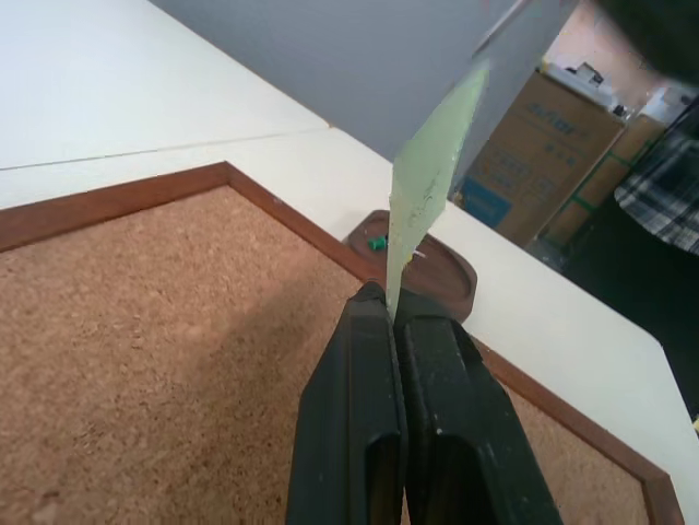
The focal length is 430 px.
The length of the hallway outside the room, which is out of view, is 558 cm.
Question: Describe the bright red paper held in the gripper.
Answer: The paper held in the gripper is pale green, not bright red.

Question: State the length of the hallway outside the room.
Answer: 558 cm

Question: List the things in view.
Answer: In view are a black gripper, a pale green paper note, a wood-framed cork board, a small brown tray with pins, a white table, a grey panel, cardboard boxes and some plaid fabric.

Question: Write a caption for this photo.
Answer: A black gripper holds a slip of paper above a framed cork board on a white table.

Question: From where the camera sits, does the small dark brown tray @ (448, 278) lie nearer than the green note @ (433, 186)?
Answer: no

